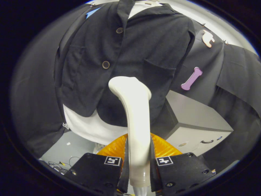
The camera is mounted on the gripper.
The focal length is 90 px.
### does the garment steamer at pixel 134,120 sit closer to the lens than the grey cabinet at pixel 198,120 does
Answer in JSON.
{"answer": true}

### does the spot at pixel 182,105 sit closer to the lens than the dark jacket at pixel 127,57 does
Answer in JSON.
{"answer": false}

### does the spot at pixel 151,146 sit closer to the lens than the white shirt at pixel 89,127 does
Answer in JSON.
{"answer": true}

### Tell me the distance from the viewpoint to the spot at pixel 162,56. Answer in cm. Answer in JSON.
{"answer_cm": 19.1}

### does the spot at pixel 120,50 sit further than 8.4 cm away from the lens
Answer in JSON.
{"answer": true}

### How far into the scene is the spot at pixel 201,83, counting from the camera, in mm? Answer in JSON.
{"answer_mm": 691}

